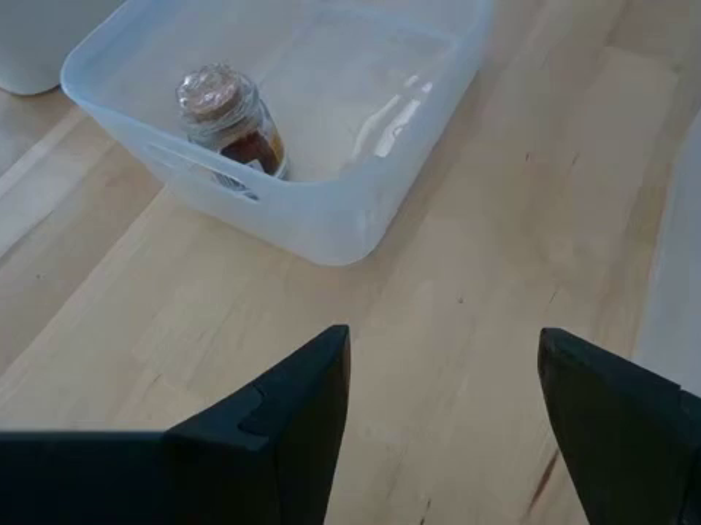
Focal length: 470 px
How much distance lies between point 227,204 and point 419,190, point to point? (in cm) approx 10.0 centimetres
What's the camera depth reading for point 596,446? (in cm) 7.7 centimetres, roughly.
Can you tell if point 419,190 is closer to the camera than point 463,349? Write 1 for yes and 0 for no. 0
Depth-wise, how much farther is point 35,31 than point 650,238? (in cm) I'd say 6.7 centimetres.
How far back from the lens is point 227,204? (in cm) Depth: 22.5 centimetres.
Let me know whether point 123,398 is farther from the camera than 30 centimetres. Write 1 for yes and 0 for no. 0
